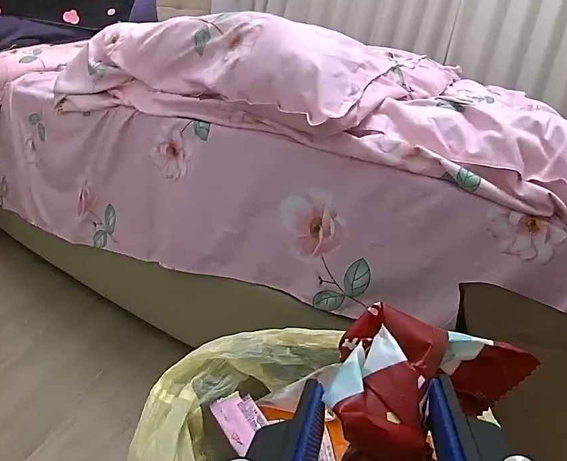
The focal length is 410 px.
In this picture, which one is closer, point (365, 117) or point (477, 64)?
point (365, 117)

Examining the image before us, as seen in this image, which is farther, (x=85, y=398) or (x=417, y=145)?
(x=85, y=398)

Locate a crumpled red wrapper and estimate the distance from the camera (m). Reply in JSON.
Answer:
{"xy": [379, 422], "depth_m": 0.094}

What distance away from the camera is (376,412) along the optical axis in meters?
0.10

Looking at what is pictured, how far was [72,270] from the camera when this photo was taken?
3.470 ft

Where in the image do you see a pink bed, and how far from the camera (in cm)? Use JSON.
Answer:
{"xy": [312, 146], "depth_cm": 60.1}

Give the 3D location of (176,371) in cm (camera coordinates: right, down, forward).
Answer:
(-7.7, 9.4, 26.9)

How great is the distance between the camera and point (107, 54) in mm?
756

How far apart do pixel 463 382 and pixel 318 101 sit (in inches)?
17.69

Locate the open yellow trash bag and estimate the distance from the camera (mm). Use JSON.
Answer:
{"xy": [177, 408], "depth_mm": 245}

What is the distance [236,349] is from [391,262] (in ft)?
1.18

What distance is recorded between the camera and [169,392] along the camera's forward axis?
0.839 ft

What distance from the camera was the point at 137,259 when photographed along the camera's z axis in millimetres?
876

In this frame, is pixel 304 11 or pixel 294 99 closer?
pixel 294 99

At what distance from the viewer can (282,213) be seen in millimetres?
665

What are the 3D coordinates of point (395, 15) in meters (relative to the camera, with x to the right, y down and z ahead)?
(0.559, -1.245, 2.073)

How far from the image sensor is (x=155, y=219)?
0.81 m

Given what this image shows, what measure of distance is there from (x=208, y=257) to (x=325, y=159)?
0.30 meters

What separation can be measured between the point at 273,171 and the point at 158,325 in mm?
512

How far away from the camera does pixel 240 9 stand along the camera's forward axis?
2.51 metres
